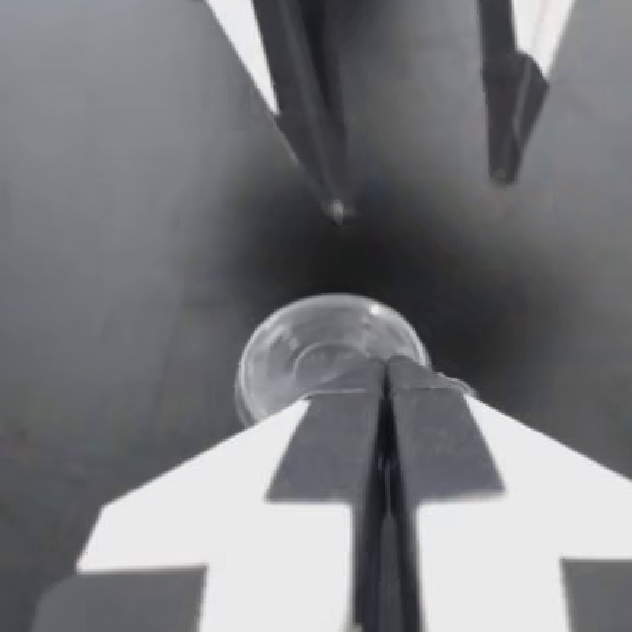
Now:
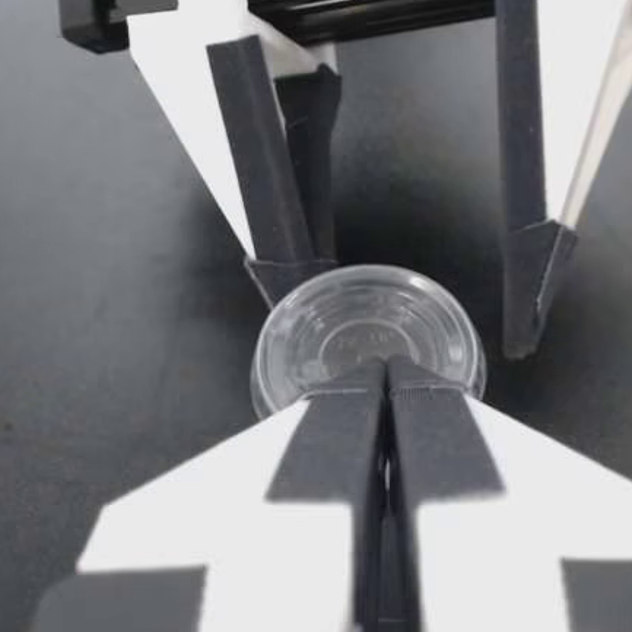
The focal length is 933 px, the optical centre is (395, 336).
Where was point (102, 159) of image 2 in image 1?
[105, 200]
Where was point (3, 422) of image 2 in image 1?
[18, 429]
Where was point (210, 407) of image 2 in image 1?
[199, 418]
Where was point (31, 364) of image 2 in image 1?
[42, 379]
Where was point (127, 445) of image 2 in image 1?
[126, 450]
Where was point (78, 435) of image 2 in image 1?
[83, 441]
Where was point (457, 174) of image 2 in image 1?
[417, 218]
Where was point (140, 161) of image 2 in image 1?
[139, 202]
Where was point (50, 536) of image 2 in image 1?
[59, 527]
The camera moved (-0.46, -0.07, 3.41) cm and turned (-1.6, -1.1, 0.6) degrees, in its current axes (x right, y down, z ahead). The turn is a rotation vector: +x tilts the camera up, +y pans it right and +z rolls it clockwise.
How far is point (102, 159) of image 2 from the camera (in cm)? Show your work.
Same point in image 1: (105, 200)
Lens distortion: small
Without the rotation = (105, 200) rotated by (1.6, 1.1, -0.6) degrees = (122, 177)
Parallax in x = 122 − 102 = 20 px
Pixels from centre = 122 − 395 = -273 px
Depth = (focal length × move right − pixels from centre × move ahead) / parallax = (933 × (-0.46) − (-273) × 3.41) / 20 = (-429.18 − (-930.93)) / 20 = 501.75 / 20 = 25.1 cm
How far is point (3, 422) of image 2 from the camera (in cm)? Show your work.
Same point in image 1: (18, 429)
Lens distortion: small
Without the rotation = (18, 429) rotated by (1.6, 1.1, -0.6) degrees = (40, 406)
Parallax in x = 40 − 3 = 37 px
Pixels from centre = 40 − 395 = -355 px
Depth = (focal length × move right − pixels from centre × move ahead) / parallax = (933 × (-0.46) − (-355) × 3.41) / 37 = (-429.18 − (-1210.55)) / 37 = 781.37 / 37 = 21.1 cm
